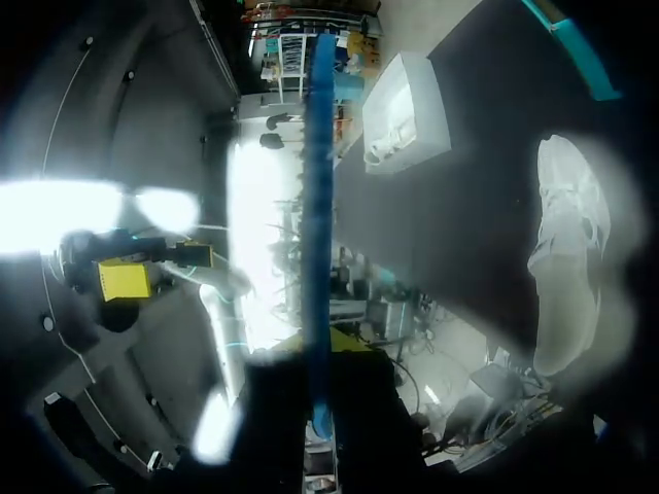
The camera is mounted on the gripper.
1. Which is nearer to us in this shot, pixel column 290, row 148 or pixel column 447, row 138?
pixel column 447, row 138
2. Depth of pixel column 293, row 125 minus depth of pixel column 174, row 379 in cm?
193 cm
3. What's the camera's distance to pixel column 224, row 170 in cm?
449 cm
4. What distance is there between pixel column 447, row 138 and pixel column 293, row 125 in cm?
491 cm
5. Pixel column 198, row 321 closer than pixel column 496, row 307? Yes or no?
no
